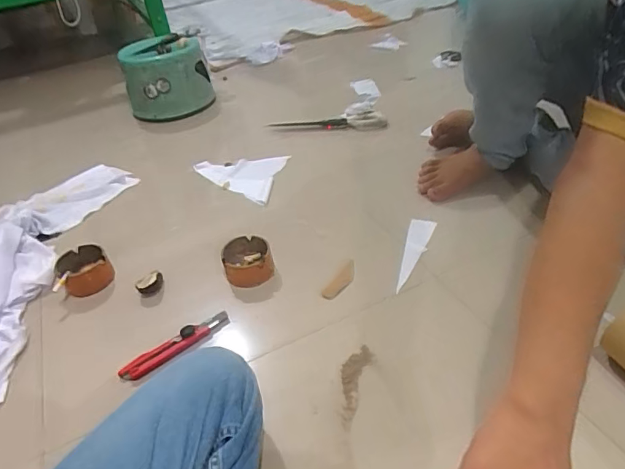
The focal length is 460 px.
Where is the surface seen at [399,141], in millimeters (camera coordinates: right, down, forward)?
(221, -235, 1167)

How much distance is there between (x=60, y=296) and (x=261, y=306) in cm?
36.2

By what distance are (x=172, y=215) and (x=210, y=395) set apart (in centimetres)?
134.4

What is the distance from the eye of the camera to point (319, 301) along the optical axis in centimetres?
73.3

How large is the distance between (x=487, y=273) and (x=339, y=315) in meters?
0.263

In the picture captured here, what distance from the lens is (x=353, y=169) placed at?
111.9 cm

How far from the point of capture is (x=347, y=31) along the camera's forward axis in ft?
6.903

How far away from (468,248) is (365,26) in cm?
159.9

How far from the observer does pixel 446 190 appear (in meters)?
0.931

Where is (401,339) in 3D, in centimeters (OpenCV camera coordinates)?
(12.8, 15.2, 66.9)

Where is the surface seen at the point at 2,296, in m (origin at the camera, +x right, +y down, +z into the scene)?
(-0.527, 0.106, 0.787)

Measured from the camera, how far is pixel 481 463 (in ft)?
1.160

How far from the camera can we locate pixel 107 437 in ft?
1.445

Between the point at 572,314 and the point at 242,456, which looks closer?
the point at 572,314

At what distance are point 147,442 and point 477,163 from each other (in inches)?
31.31

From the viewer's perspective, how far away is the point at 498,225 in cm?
85.2

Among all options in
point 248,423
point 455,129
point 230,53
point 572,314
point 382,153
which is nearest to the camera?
point 572,314

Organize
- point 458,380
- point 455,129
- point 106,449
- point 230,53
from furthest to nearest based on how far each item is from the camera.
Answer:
point 230,53 > point 455,129 > point 458,380 > point 106,449

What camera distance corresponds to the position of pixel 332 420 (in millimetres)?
575

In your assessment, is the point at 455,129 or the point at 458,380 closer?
the point at 458,380

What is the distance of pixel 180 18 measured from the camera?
2.630 m

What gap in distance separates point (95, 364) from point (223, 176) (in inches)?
21.11

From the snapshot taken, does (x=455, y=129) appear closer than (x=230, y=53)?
Yes
